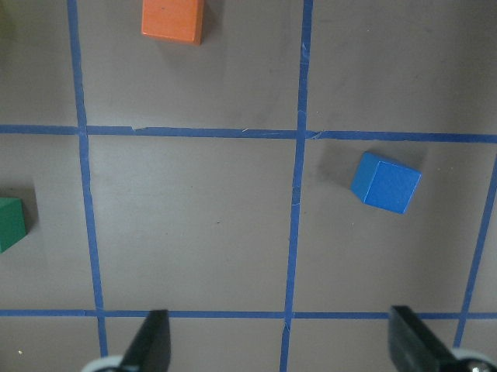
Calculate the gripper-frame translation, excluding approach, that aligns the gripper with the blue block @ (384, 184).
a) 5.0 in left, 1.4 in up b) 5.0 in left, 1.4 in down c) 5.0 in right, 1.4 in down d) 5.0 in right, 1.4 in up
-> d)
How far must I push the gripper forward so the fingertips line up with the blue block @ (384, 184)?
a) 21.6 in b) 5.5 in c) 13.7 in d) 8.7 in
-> d)
